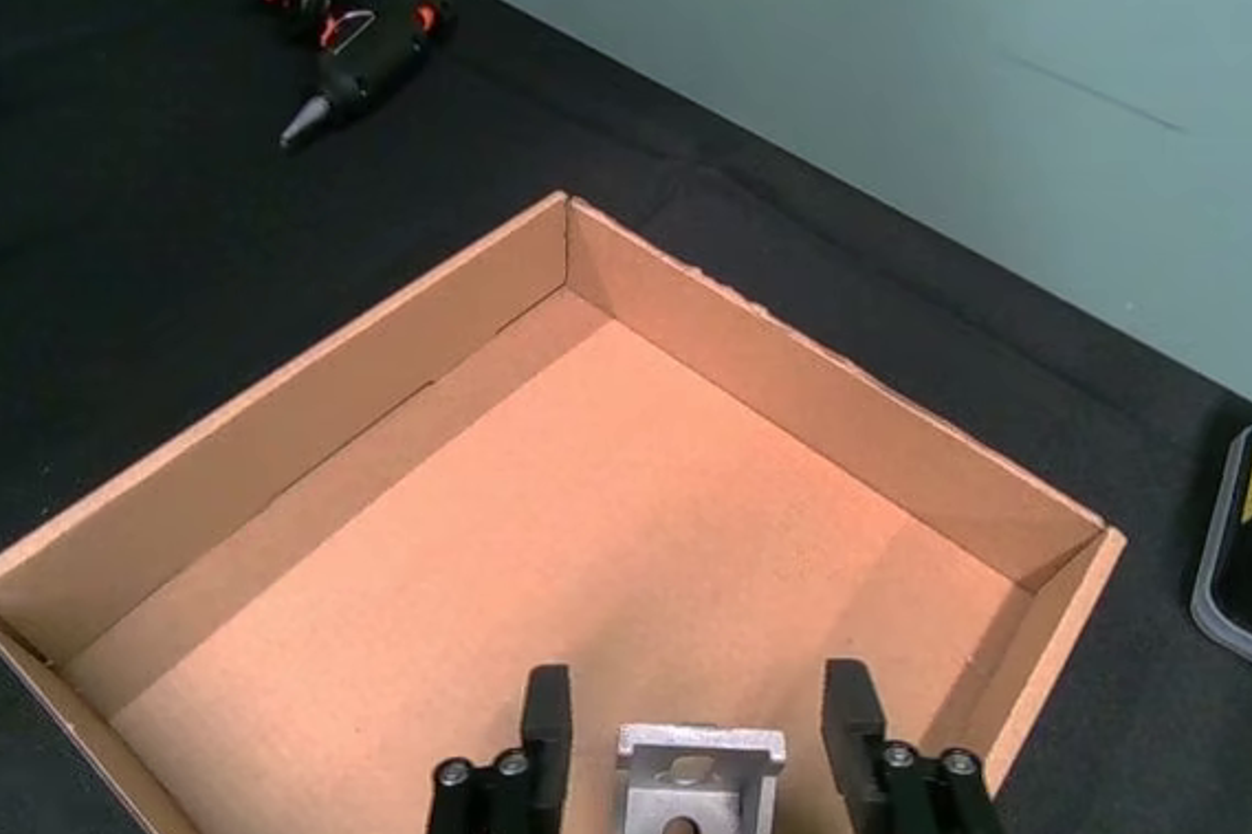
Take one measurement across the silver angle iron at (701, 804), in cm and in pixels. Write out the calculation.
Real size: about 3.7 cm
Opposite edges: (617, 802), (773, 807)
Size in the image = sqrt((773 - 617)^2 + (807 - 802)^2) = 156 px
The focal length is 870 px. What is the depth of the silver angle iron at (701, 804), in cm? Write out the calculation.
Depth = focal length * real size / size in the image = 870 * 3.7 / 156 = 20.6 cm
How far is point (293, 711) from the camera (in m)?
0.216
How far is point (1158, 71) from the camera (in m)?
0.509
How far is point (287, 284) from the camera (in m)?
0.311
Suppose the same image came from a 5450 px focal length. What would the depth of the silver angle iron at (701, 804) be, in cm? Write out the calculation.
Depth = focal length * real size / size in the image = 5450 * 3.7 / 156 = 129.3 cm
